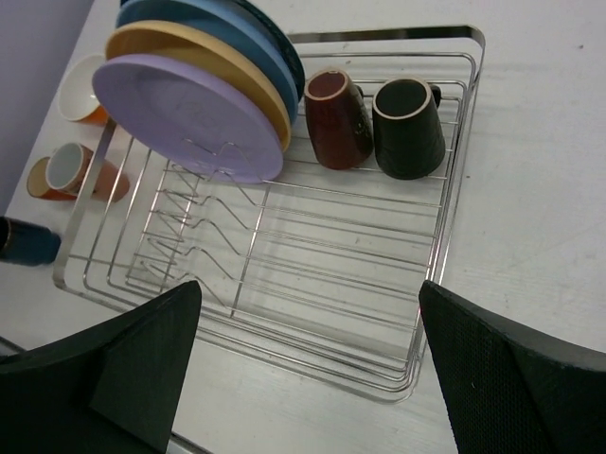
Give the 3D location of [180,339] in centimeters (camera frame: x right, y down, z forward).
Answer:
(-4.4, 3.6, 12.6)

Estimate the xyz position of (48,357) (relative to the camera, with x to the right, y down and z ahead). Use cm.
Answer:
(-5.3, 2.5, 7.5)

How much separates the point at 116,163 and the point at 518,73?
0.56 m

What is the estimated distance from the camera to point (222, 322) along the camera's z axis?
438mm

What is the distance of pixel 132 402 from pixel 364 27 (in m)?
0.50

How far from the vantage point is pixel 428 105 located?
0.30 meters

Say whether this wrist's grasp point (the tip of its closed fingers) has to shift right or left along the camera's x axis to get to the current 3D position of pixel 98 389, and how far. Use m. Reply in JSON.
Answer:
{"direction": "left", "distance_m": 0.044}

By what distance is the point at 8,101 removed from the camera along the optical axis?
66.1 cm

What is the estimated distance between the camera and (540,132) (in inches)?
14.39

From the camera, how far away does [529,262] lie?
1.121 feet

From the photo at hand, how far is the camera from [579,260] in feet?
1.07

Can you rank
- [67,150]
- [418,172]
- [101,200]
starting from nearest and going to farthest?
[418,172]
[67,150]
[101,200]

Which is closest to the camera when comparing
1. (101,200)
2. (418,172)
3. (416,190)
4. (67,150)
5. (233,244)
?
(418,172)

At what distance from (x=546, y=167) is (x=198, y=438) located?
1.523ft

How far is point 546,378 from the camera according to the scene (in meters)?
0.07

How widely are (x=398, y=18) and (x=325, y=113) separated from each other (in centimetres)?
22.1

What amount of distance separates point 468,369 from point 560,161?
1.101 feet

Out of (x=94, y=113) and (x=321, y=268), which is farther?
(x=94, y=113)

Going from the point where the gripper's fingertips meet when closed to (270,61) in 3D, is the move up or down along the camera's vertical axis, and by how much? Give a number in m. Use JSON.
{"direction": "up", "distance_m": 0.169}

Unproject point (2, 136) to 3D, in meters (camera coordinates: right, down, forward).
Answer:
(-0.555, -0.174, 0.663)

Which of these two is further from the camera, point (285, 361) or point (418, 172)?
point (285, 361)

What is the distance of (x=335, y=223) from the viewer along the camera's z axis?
1.377ft

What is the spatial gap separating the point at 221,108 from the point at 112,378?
12.29 inches

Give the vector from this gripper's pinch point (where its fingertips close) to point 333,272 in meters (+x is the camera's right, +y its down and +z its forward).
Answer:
(0.027, 0.026, 0.257)

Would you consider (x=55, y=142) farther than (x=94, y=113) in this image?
Yes

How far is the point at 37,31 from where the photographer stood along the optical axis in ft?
2.23

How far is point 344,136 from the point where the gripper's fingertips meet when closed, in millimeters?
238
